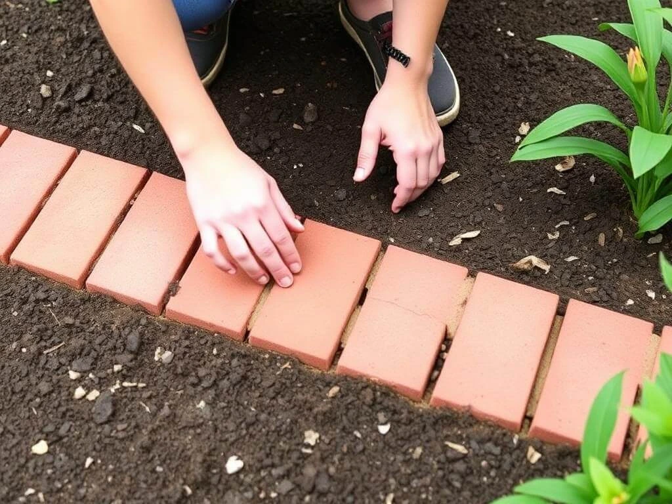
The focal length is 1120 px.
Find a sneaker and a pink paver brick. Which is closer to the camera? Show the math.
Sneaker: at (209, 48), depth ≈ 159.5 cm
Pink paver brick: at (588, 371), depth ≈ 130.1 cm
Comparison: 130.1 < 159.5
Answer: pink paver brick
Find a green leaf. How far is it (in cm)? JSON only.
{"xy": [578, 148], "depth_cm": 137.4}
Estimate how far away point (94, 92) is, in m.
1.60
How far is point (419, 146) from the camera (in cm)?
142.4
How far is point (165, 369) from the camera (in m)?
1.34
